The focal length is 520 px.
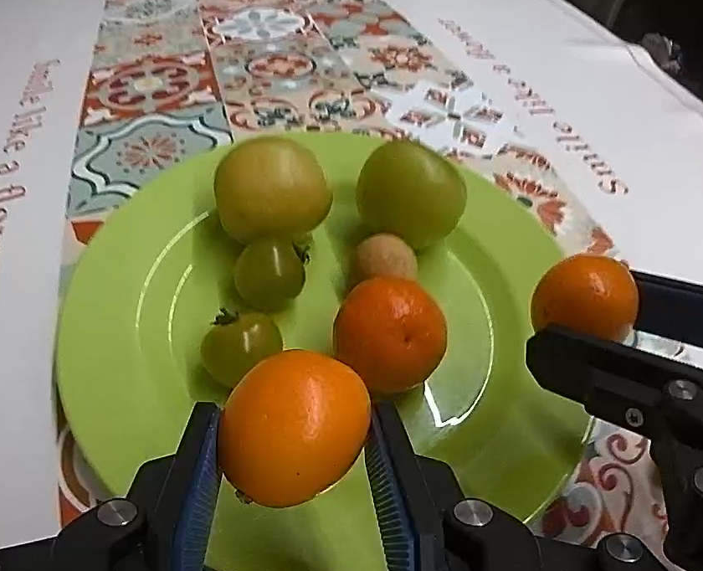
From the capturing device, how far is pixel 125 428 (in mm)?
158

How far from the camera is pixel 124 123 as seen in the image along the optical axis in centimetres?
30.1

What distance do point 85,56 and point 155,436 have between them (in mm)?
365

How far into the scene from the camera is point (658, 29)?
182.3 cm

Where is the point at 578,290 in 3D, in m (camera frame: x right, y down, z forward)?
(0.064, 0.001, 0.135)

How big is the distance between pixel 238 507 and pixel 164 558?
0.283ft

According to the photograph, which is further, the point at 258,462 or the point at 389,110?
the point at 389,110

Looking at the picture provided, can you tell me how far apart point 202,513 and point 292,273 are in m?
0.12

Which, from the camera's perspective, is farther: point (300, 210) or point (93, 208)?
point (93, 208)

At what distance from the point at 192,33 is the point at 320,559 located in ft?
1.39

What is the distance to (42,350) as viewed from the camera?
19.1cm

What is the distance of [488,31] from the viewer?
46.0 cm

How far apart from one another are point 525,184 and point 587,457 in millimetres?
168

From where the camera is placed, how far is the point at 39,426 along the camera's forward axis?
16.9cm

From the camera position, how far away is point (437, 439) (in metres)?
0.18

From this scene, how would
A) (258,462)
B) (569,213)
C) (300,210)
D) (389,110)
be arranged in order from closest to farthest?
(258,462) < (300,210) < (569,213) < (389,110)

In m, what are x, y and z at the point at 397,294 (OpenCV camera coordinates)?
(0.016, 0.003, 0.175)

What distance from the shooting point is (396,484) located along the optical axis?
0.292 feet

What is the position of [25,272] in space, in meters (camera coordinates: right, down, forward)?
(-0.159, -0.006, 0.216)

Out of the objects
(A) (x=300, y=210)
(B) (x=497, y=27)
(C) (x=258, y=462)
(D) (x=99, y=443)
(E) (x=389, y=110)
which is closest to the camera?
(C) (x=258, y=462)

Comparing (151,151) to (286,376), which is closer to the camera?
(286,376)

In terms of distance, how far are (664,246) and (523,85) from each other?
18.4cm

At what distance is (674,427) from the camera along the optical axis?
0.287 ft
